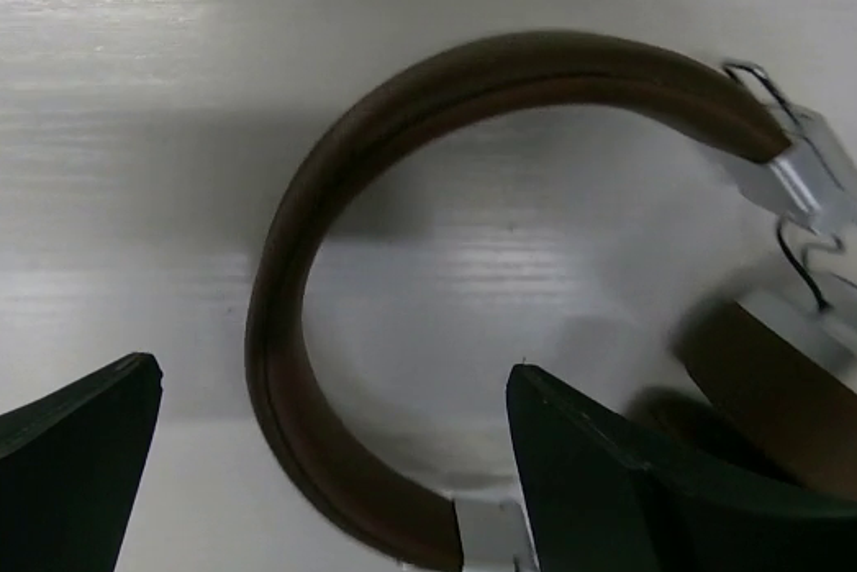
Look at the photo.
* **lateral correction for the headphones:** right
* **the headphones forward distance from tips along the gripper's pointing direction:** 0.011 metres
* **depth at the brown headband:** 0.131 metres
